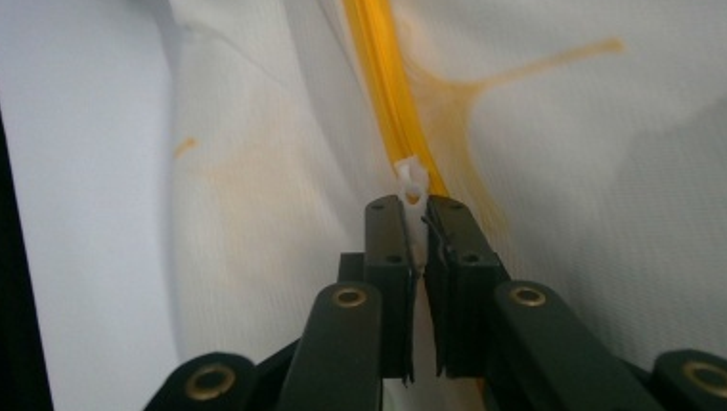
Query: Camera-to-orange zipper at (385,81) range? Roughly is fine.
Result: Around 11cm.
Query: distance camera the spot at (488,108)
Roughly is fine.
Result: Estimated at 11cm.
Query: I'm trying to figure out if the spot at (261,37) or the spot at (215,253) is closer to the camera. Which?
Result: The spot at (215,253), I think.
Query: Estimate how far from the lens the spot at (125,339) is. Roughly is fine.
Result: Roughly 11cm.
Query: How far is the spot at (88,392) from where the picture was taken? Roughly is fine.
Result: It's about 11cm away.
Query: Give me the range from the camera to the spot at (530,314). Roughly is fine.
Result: Roughly 6cm.
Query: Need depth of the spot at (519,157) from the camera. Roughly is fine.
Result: The spot at (519,157) sits about 10cm away.
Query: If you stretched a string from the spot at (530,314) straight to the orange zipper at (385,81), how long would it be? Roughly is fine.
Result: Looks like 7cm.
